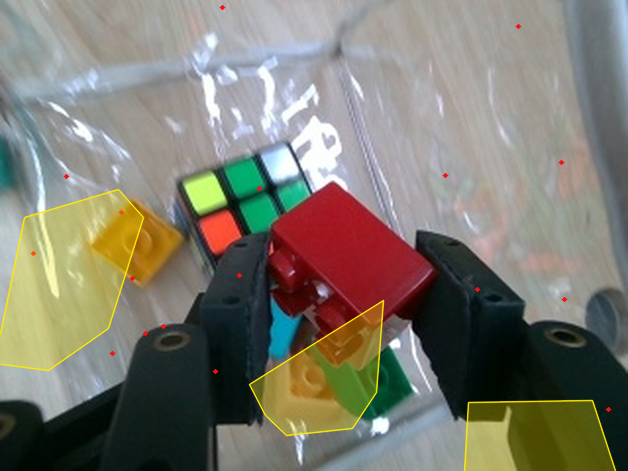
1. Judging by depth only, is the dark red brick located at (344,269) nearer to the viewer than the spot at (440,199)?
yes
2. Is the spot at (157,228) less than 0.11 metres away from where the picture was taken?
no
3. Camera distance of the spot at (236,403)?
About 0.070 metres from the camera.
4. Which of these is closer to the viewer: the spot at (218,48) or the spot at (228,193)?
The spot at (228,193) is nearer the lens.
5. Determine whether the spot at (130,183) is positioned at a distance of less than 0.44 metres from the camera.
yes
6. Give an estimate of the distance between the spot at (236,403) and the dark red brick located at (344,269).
Around 0.029 metres.
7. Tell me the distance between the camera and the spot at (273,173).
The spot at (273,173) sits about 0.193 metres away.
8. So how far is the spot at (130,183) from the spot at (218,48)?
approx 0.099 metres
